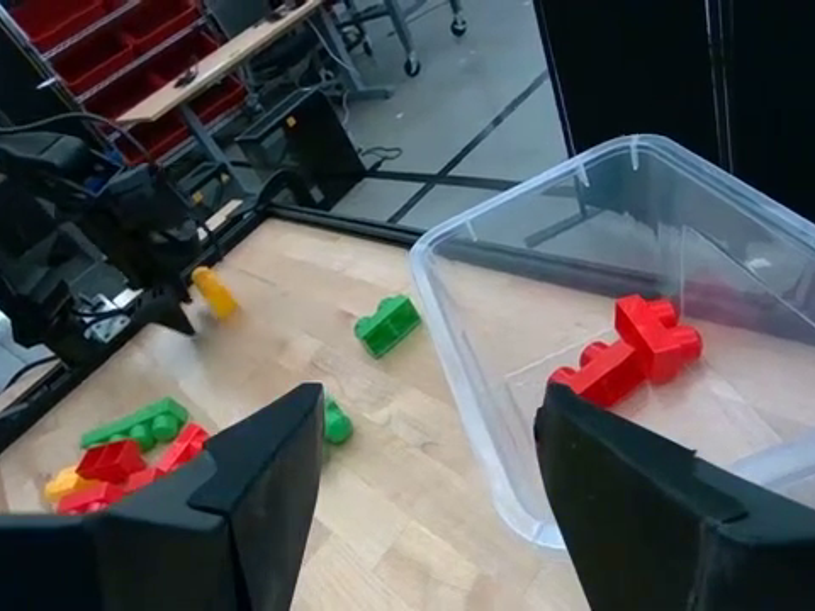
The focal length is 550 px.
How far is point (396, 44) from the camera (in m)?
4.596
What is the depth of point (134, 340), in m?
0.834
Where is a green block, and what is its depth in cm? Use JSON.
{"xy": [382, 330], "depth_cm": 55.0}
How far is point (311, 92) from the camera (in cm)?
274.0
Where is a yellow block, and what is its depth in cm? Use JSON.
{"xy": [65, 484], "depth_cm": 58.5}
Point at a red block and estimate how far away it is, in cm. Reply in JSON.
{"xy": [111, 460], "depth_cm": 57.7}
